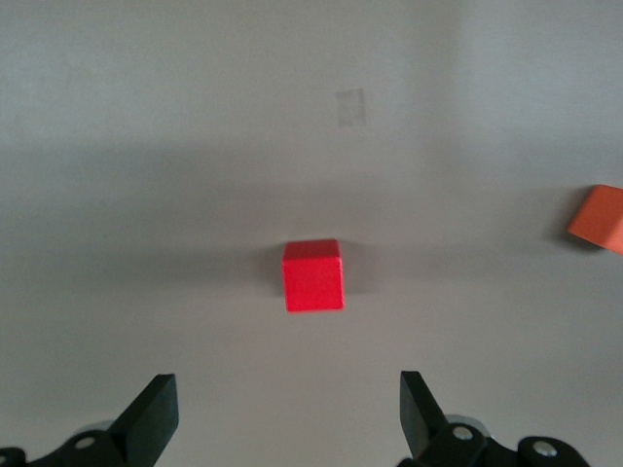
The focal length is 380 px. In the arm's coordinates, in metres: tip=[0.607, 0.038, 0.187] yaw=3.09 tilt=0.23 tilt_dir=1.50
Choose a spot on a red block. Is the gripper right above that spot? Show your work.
Red block: pixel (312, 262)
Spot straight below the gripper: (302, 251)
Offset right in the image ≈ 0.009 m
Offset up in the image ≈ -0.005 m
Image right, in the arm's axes = (cos(yaw), sin(yaw)) = (cos(3.09), sin(3.09)) = (-0.999, 0.052)
Image up, in the arm's axes = (-sin(yaw), cos(yaw)) = (-0.052, -0.999)
Move = offset right · image right + offset up · image up = 0.009 · (-0.999, 0.052) + (-0.005) · (-0.052, -0.999) = (-0.009, 0.005) m
New position = tip + move = (0.607, 0.038) + (-0.009, 0.005) = (0.598, 0.043) m
Distance to move = √((-0.009)² + 0.005²) = 0.010 m
Lined up (within 0.02 m)? 0.010 < 0.02, so yes
